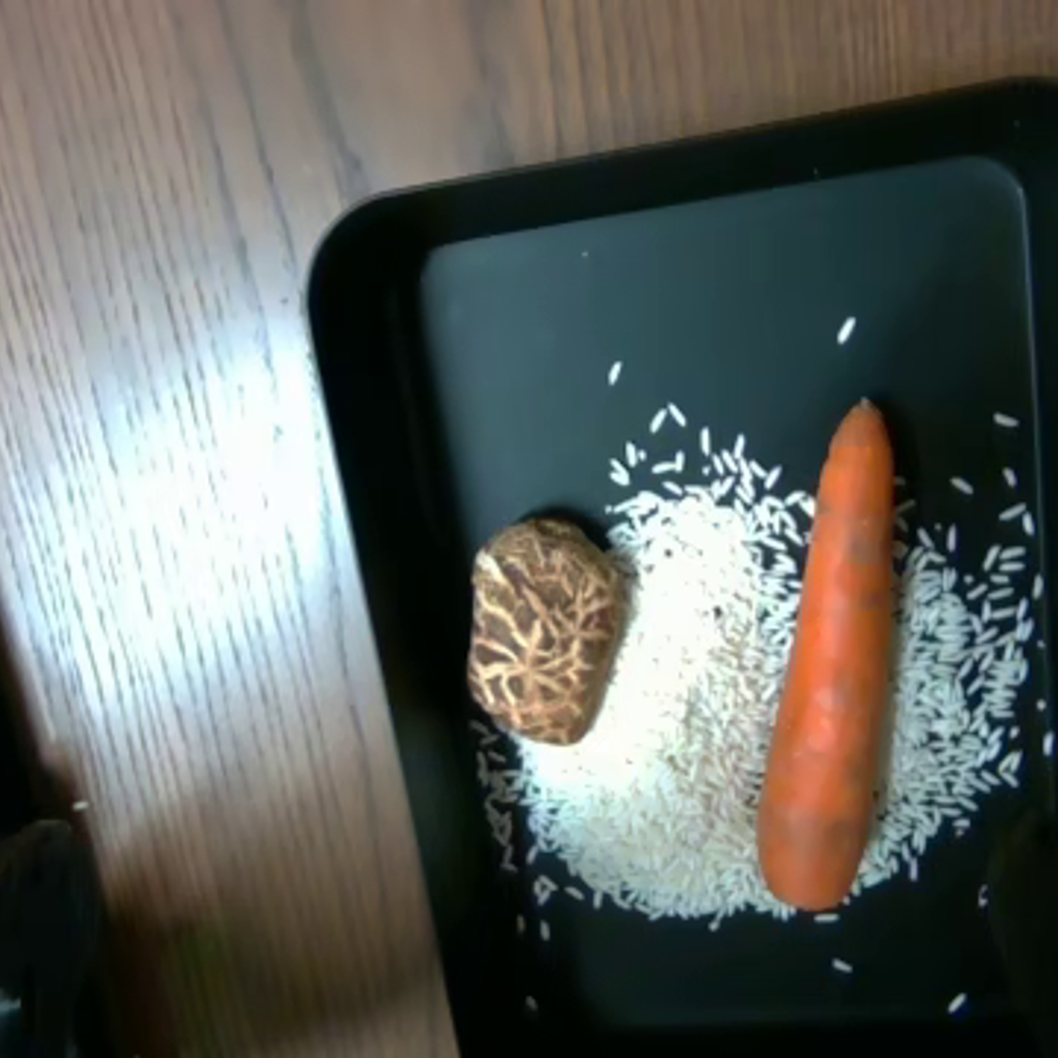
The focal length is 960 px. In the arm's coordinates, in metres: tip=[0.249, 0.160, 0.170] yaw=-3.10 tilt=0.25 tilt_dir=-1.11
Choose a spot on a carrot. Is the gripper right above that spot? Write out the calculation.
Carrot: at (827, 733)
Where the gripper would land: (607, 513)
Error right in the image ≈ 0.060 m
Error up in the image ≈ -0.052 m
Image right, in the arm's axes = (cos(yaw), sin(yaw)) = (cos(-3.10), sin(-3.10)) = (-0.999, -0.042)
Image up, in the arm's axes = (-sin(yaw), cos(yaw)) = (0.042, -0.999)
Move = error right * image right + error up * image up = 0.060 * (-0.999, -0.042) + (-0.052) * (0.042, -0.999) = (-0.062, 0.049) m
New position = tip + move = (0.249, 0.160) + (-0.062, 0.049) = (0.187, 0.209) m
Length of the move = sqrt((-0.062)^2 + 0.049^2) = 0.079 m
Lined up (within 0.02 m)? 0.079 >= 0.02, so no
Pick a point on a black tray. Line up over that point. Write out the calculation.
Black tray: at (933, 218)
Where the gripper would land: (607, 513)
Error right in the image ≈ 0.079 m
Error up in the image ≈ 0.078 m
Image right, in the arm's axes = (cos(yaw), sin(yaw)) = (cos(-3.10), sin(-3.10)) = (-0.999, -0.042)
Image up, in the arm's axes = (-sin(yaw), cos(yaw)) = (0.042, -0.999)
Move = error right * image right + error up * image up = 0.079 * (-0.999, -0.042) + 0.078 * (0.042, -0.999) = (-0.076, -0.081) m
New position = tip + move = (0.249, 0.160) + (-0.076, -0.081) = (0.173, 0.079) m
Length of the move = sqrt((-0.076)^2 + (-0.081)^2) = 0.111 m
Lined up already (within 0.02 m)? 0.111 >= 0.02, so no
